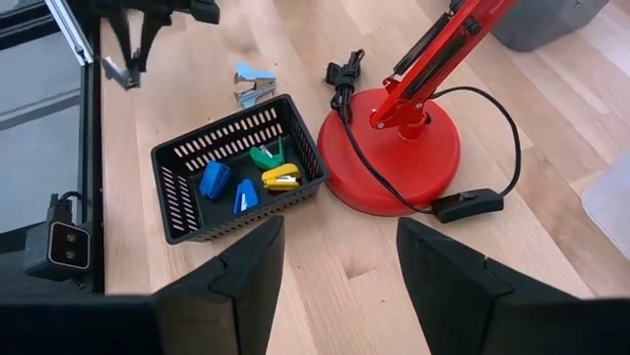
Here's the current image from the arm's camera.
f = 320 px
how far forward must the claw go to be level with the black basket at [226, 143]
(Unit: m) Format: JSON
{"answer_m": 0.247}

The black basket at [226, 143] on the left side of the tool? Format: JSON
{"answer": true}

